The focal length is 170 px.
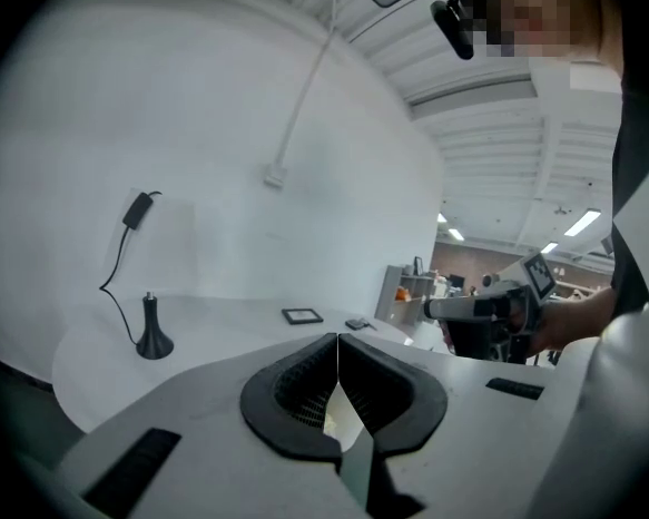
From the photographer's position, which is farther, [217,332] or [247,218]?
[247,218]

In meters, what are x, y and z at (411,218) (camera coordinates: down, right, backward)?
(-0.380, 0.813, -1.432)

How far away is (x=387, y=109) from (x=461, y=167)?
160.0 cm

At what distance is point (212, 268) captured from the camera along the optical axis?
64.1 centimetres

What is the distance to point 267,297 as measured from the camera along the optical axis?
2.661 ft

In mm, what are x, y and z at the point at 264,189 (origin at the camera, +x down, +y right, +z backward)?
(-310, -271, -697)

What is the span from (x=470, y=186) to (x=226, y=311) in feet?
11.076

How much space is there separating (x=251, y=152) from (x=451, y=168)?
2638mm

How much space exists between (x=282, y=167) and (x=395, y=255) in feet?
3.706

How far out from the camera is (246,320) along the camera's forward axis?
586mm

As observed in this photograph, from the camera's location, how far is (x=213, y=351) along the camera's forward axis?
1.253ft

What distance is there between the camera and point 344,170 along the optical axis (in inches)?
35.87

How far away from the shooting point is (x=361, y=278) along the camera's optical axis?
1.180 meters

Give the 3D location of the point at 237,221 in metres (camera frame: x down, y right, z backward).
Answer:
(-0.161, -0.370, -0.663)

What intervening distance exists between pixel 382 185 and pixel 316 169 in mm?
560

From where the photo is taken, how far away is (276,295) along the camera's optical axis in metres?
0.836

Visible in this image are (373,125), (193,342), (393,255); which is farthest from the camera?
(393,255)

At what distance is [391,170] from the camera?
3.770 feet

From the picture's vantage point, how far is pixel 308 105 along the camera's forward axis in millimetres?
696

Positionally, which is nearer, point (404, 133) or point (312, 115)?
point (312, 115)

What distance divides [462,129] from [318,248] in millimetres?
1983

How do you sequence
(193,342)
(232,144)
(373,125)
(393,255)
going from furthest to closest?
(393,255), (373,125), (232,144), (193,342)

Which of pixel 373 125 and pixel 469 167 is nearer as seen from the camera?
pixel 373 125
